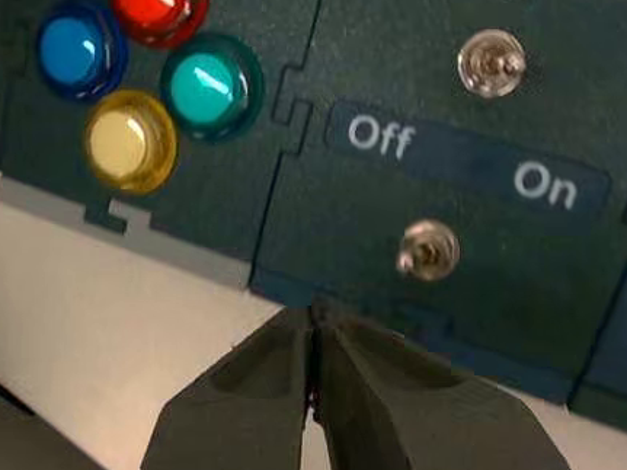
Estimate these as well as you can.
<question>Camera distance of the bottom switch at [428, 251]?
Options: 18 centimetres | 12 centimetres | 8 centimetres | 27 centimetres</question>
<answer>18 centimetres</answer>
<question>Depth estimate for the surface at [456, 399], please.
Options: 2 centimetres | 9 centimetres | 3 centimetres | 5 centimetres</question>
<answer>9 centimetres</answer>
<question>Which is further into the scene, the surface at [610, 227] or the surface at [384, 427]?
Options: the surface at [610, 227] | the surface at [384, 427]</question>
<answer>the surface at [610, 227]</answer>
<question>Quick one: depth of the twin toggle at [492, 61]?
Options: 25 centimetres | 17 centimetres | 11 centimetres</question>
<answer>17 centimetres</answer>
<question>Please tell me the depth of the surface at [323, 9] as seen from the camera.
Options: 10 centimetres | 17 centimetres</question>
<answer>17 centimetres</answer>
